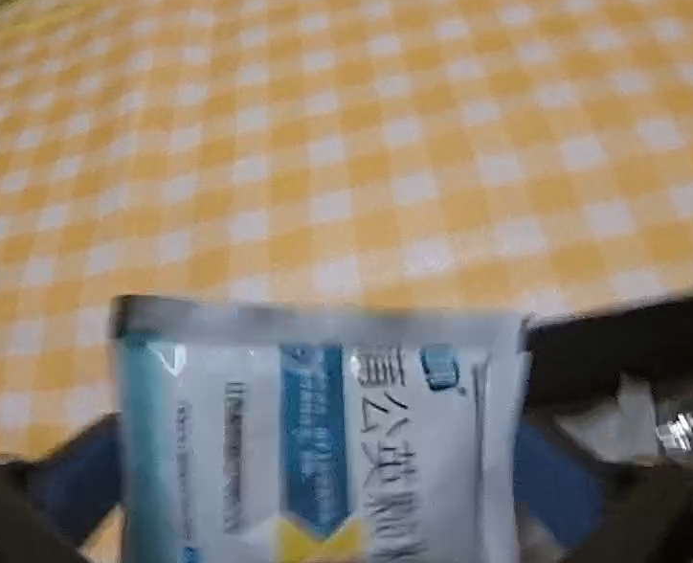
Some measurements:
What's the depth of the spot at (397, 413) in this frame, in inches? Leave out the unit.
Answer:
4.7
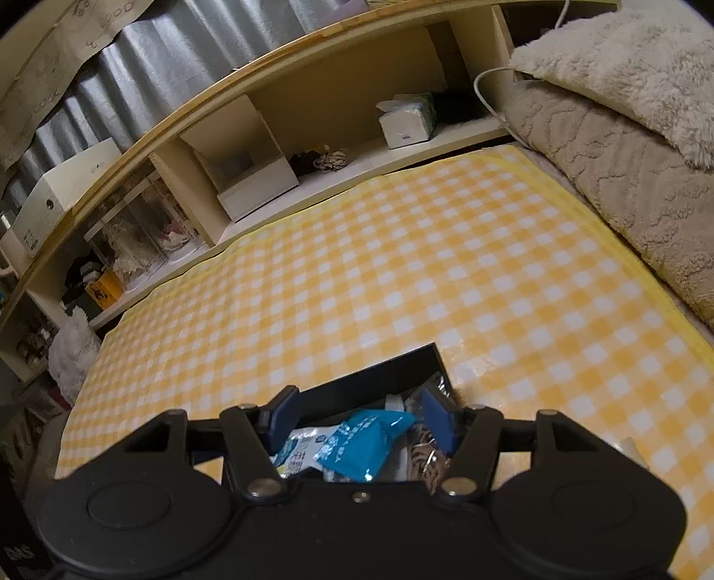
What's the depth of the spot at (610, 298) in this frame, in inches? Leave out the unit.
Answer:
10.4
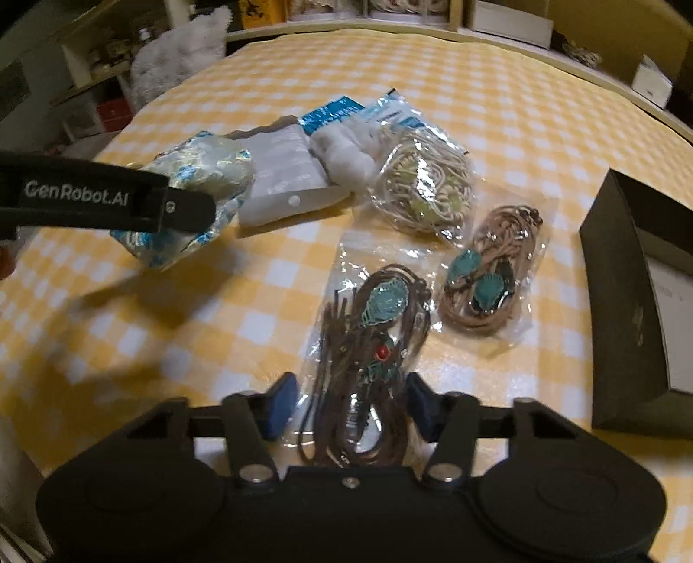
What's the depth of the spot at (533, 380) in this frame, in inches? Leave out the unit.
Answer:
6.4
